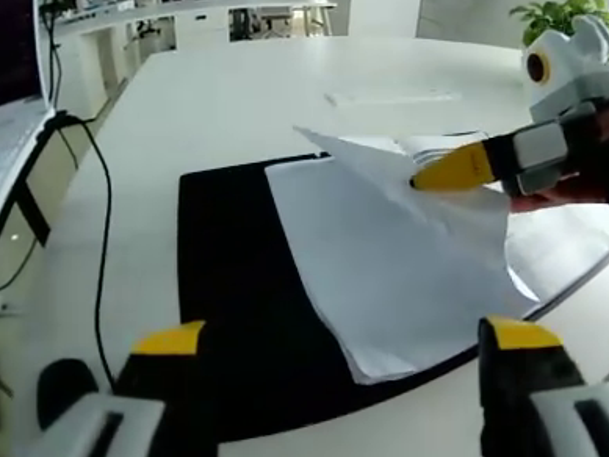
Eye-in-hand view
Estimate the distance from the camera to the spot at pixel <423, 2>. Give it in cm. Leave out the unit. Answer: 296.3
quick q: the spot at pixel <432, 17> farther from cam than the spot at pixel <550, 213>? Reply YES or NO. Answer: YES
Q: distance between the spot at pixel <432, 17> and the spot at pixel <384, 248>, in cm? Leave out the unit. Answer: 378.7
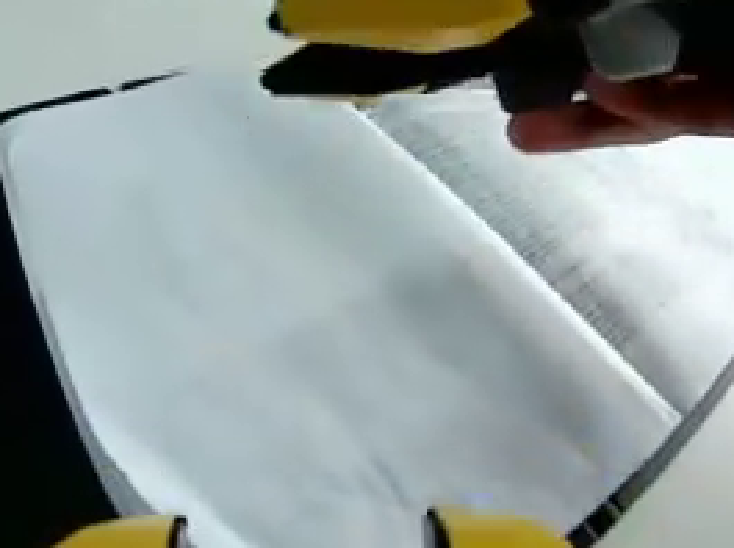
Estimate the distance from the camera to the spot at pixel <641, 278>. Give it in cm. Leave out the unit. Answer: 25.9
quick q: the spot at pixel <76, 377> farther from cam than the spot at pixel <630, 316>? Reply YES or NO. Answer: NO
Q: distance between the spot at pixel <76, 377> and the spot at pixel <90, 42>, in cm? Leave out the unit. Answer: 26.7
